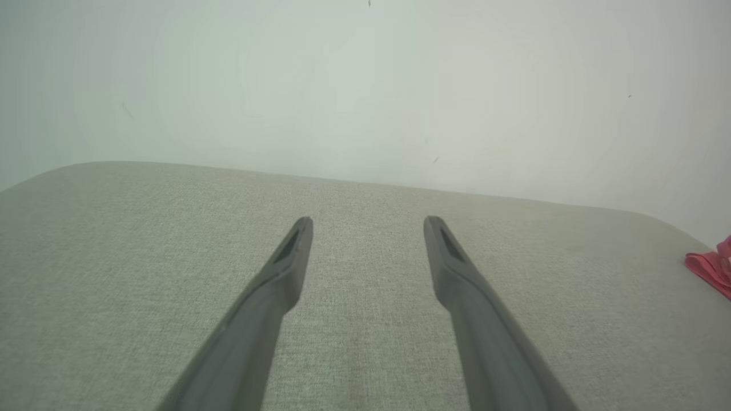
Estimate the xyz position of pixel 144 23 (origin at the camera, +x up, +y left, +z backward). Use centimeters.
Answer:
(30.6, 35.0, -41.6)

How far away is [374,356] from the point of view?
0.568 feet

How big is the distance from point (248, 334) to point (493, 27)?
595mm

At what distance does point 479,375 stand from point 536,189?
704 millimetres

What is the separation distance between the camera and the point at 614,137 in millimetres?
599

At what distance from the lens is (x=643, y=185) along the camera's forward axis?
676 mm

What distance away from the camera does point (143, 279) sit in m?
0.20

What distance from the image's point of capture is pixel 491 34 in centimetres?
47.5

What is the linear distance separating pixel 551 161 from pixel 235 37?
0.68 m

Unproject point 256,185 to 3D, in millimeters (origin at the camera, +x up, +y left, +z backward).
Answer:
(41, 138, -347)

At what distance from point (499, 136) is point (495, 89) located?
95mm

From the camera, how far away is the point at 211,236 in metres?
0.24

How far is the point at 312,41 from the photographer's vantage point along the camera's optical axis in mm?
456

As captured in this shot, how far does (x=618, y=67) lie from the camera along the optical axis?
1.708 ft

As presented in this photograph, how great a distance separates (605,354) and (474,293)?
21.8cm

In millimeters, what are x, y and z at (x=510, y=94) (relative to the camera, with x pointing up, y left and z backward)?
(239, -280, -532)

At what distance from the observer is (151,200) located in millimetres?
284

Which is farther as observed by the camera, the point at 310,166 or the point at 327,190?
the point at 310,166

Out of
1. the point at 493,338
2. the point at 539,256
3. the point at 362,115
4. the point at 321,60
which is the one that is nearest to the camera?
the point at 493,338

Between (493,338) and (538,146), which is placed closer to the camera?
(493,338)

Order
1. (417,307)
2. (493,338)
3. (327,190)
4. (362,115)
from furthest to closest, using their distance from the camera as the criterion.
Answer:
(362,115) → (327,190) → (417,307) → (493,338)

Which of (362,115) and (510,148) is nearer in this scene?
(362,115)

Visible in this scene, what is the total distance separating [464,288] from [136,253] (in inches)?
9.95
